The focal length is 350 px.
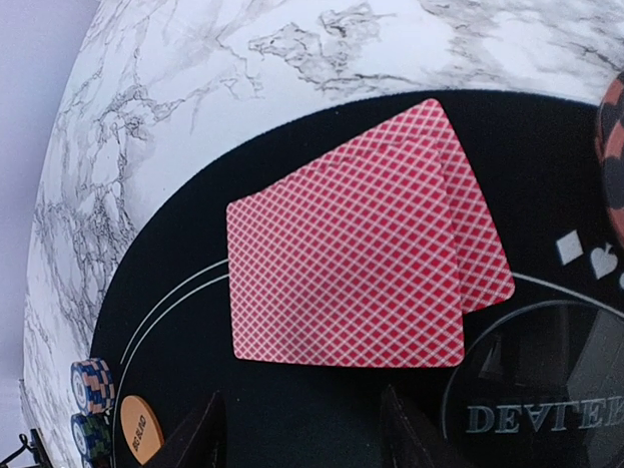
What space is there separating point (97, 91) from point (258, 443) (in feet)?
1.088

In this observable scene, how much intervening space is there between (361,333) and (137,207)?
16.0 cm

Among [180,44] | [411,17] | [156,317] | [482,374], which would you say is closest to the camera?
[482,374]

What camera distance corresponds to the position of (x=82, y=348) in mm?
236

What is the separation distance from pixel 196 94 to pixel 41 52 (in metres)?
0.429

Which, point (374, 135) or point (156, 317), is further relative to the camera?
point (156, 317)

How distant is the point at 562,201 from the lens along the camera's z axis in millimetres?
76

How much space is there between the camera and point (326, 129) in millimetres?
119

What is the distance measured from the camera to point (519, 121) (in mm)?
83

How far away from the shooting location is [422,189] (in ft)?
0.307

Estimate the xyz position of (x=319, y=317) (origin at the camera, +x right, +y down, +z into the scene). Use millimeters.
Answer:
(2, 26, 107)

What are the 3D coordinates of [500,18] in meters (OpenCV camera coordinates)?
(0.064, -0.072, 0.088)

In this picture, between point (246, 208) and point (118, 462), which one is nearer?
point (246, 208)

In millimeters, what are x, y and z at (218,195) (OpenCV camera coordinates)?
(-41, -17, 146)

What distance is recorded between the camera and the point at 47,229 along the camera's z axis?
326 millimetres

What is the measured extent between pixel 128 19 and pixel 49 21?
0.251 m

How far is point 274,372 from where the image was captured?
0.121m

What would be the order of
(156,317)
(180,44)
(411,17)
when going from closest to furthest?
1. (411,17)
2. (156,317)
3. (180,44)

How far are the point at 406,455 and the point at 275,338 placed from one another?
6.2cm

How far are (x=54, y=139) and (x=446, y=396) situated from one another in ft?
1.630

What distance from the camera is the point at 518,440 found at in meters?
0.068

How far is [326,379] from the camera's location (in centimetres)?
10.9

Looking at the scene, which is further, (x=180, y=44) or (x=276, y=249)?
(x=180, y=44)
